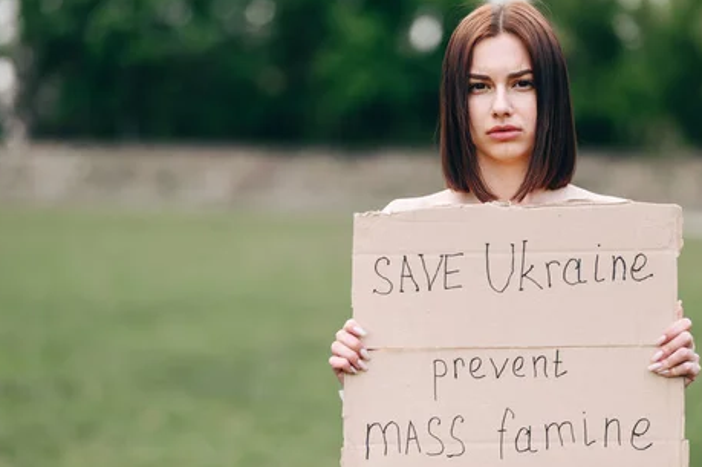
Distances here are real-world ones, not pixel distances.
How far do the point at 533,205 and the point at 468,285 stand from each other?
0.24 m

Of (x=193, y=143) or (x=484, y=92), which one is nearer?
(x=484, y=92)

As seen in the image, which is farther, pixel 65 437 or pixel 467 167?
pixel 65 437

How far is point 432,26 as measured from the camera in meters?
45.7

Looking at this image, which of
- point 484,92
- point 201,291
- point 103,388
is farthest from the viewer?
point 201,291

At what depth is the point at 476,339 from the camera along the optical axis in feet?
8.64

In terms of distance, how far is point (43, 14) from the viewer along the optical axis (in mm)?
44465

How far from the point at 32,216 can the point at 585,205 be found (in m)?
30.6

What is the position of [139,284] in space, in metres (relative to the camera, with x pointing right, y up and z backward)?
(-3.04, -0.73, -16.41)

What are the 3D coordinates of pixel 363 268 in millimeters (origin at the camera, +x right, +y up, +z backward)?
(29, -82, -2655)

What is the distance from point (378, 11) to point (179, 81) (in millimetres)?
8352

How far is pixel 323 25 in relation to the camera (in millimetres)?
45540

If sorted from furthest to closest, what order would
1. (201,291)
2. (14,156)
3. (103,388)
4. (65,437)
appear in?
(14,156) > (201,291) > (103,388) > (65,437)

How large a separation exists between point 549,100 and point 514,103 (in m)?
0.08

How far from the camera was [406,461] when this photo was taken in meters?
2.62

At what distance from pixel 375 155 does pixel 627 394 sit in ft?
134

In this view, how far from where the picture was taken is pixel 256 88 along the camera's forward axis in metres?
45.1

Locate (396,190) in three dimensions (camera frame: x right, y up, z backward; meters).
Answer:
(1.74, 1.62, -43.11)

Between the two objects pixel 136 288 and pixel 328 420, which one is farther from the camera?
pixel 136 288

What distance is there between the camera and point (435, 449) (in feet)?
8.59

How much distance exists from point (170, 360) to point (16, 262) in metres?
9.51

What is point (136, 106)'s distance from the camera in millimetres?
45841

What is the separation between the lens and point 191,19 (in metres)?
44.7
